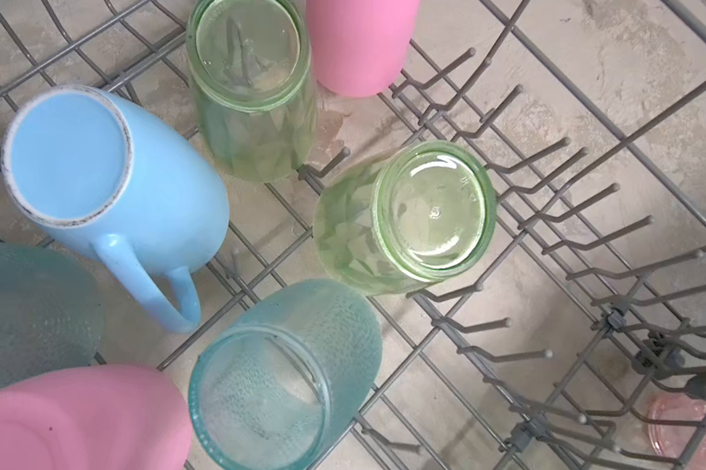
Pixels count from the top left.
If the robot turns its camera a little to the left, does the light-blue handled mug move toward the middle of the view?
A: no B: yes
B

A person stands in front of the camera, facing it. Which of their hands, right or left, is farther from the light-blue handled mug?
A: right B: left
B

